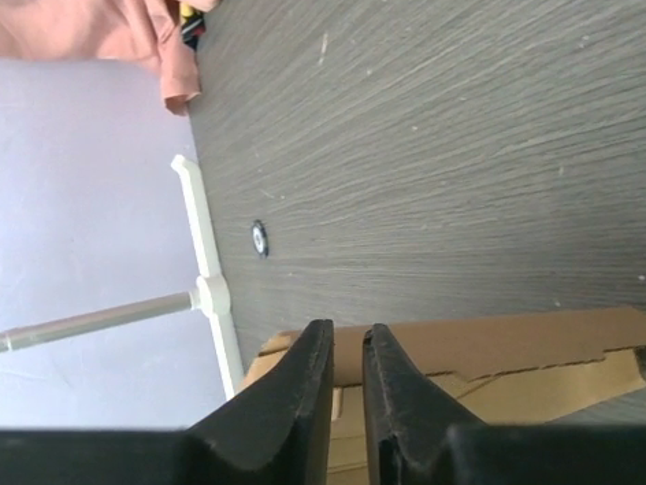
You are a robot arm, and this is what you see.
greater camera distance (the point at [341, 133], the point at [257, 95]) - The point at [257, 95]
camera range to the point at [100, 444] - 3.4 centimetres
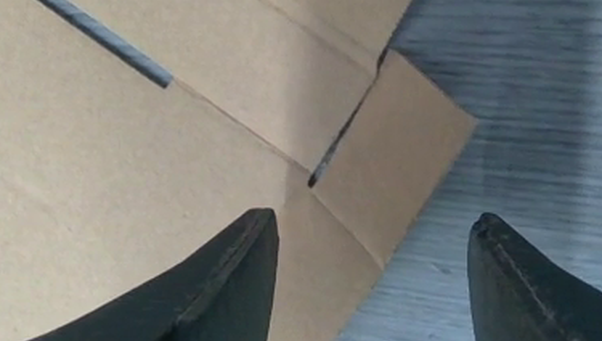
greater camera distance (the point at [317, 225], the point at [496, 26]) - The point at [317, 225]
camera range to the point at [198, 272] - 11.0 centimetres
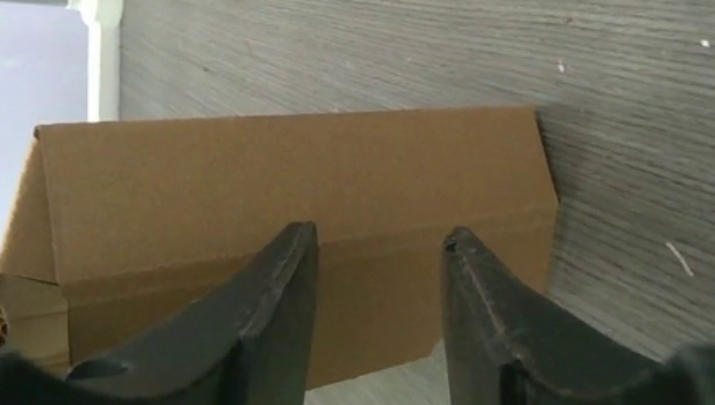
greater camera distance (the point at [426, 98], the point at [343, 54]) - The point at [343, 54]
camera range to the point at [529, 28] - 20.1 centimetres
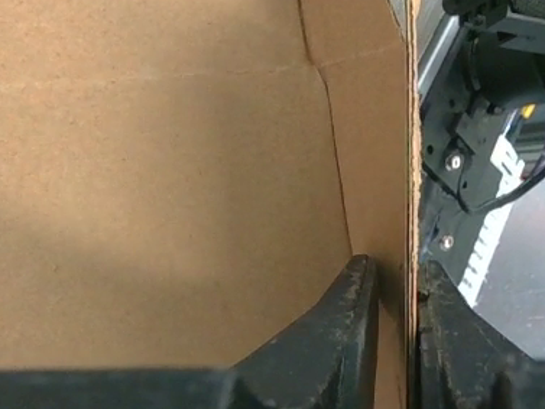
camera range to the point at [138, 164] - 13.7 centimetres
